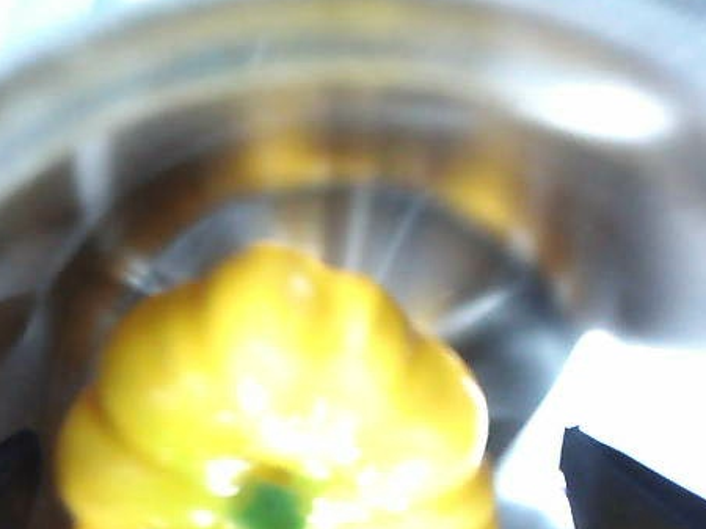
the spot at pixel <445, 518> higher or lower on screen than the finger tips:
Lower
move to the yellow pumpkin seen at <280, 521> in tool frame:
Left: 0.4 centimeters / down: 0.4 centimeters / back: 1.3 centimeters
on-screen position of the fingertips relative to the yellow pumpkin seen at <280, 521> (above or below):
Above
